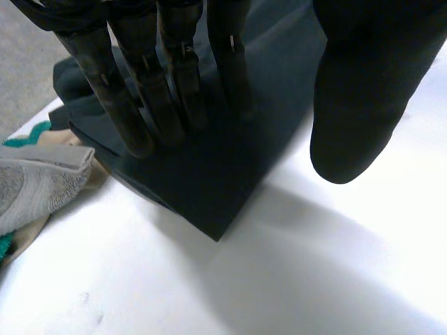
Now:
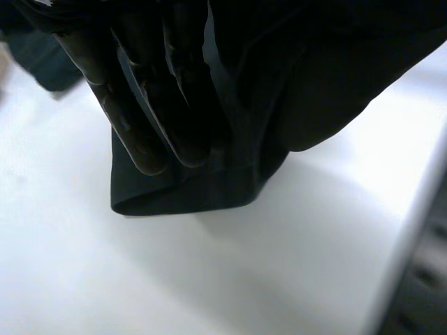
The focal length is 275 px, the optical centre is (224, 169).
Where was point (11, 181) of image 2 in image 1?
[79, 318]
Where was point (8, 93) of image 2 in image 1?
[111, 182]
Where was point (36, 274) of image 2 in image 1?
out of view
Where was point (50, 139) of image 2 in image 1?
[150, 259]
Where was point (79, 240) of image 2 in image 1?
out of view
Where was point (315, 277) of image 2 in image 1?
out of view
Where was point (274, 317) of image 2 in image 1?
out of view
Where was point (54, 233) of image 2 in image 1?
out of view
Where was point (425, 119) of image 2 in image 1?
out of view
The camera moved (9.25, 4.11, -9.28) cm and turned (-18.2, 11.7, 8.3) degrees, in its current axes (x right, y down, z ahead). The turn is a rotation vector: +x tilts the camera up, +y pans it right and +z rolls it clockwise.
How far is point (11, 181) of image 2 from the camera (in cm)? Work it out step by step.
Same point in image 1: (79, 318)
Lens distortion: small
Without the rotation = (79, 318) rotated by (18.2, -11.7, -8.3) degrees = (41, 252)
Shift in y = 252 - 181 = 71 px
Pixels from centre = 252 - 169 = 83 px
Depth = (focal length × move down - pixels from centre × move ahead) / shift = (275 × 4.11 - 83 × (-9.28)) / 71 = (1130.25 - (-770.24)) / 71 = 1900.49 / 71 = 26.8 cm
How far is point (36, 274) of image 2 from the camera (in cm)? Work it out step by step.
Same point in image 1: out of view, so can't triangulate
Estimated depth ≈ 22.6 cm
